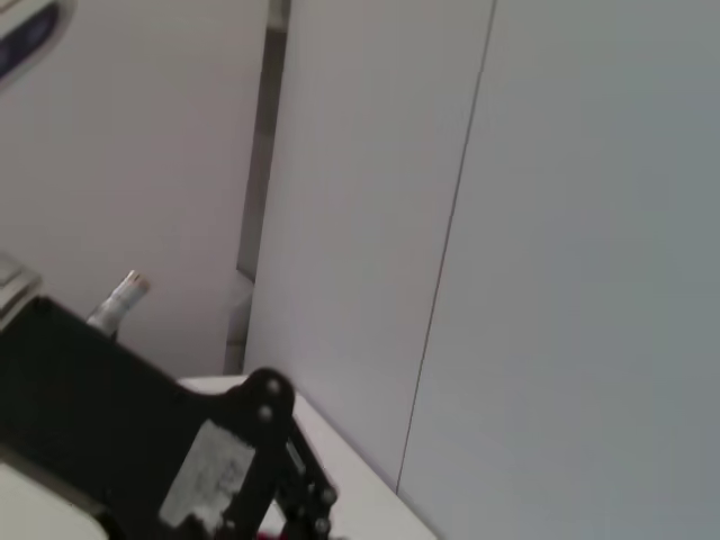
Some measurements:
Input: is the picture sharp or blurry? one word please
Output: blurry
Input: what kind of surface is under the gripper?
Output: a plain white surface
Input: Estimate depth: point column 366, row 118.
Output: approximately 66.5 cm
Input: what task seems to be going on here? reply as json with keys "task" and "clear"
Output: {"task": "unknown", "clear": false}
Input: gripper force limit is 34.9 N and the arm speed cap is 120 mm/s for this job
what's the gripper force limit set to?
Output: 34.9 N
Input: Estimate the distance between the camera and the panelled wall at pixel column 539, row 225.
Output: approximately 46.1 cm
